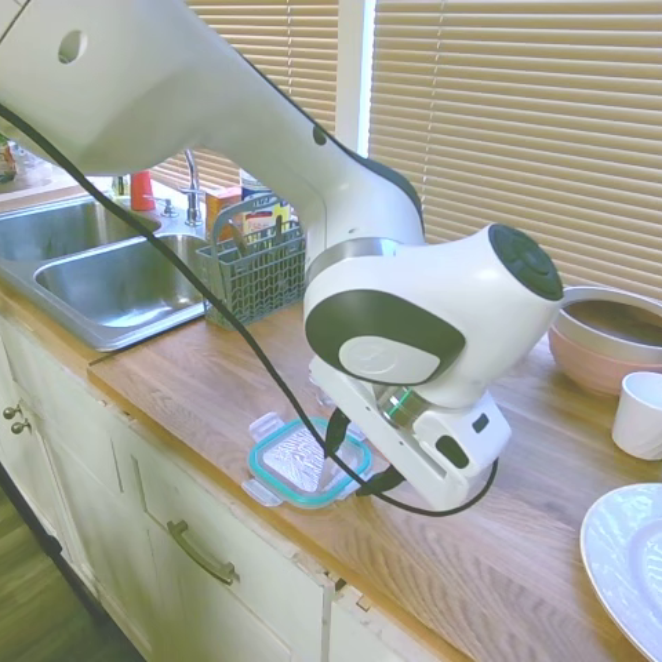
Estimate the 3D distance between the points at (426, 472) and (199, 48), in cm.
38.7
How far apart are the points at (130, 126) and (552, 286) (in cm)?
26.7
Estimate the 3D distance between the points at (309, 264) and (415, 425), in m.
0.163
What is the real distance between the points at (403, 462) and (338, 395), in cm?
9.0
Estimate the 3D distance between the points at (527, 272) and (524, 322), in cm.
3.4
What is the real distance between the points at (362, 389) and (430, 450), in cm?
8.8
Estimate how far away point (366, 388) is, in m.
0.508
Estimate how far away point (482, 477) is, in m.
0.460
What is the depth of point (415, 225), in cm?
40.6
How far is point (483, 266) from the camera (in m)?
0.344
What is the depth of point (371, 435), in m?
0.524
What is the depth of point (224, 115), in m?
0.322
